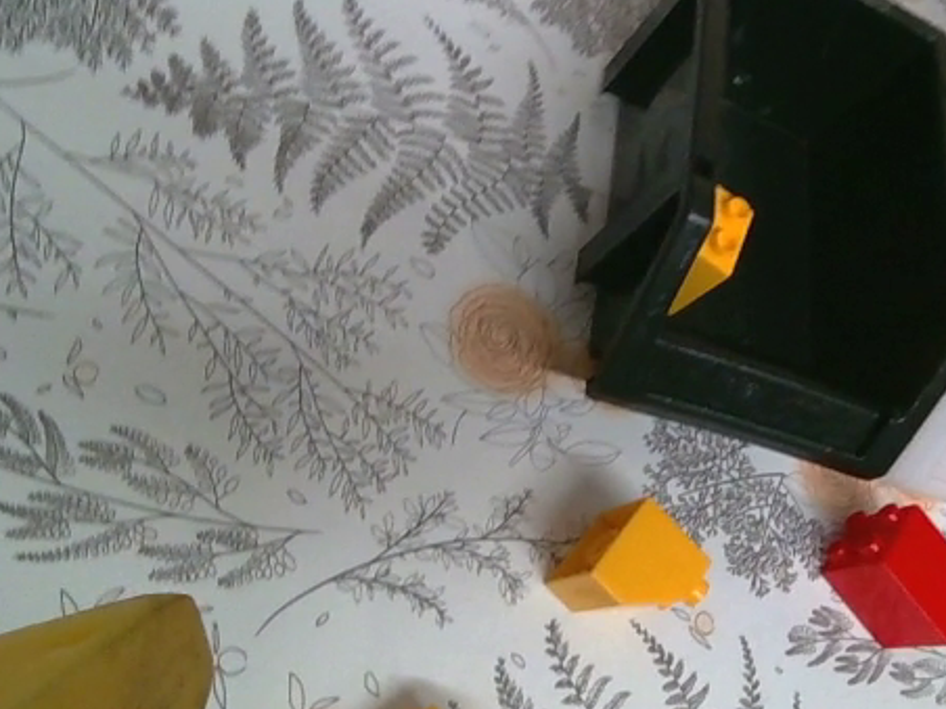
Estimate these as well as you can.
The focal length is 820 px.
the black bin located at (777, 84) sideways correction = Right: 77 mm
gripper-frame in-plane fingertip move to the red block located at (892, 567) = Right: 100 mm, down: 125 mm
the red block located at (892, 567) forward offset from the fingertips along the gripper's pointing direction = 147 mm
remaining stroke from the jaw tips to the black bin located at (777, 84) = 300 mm
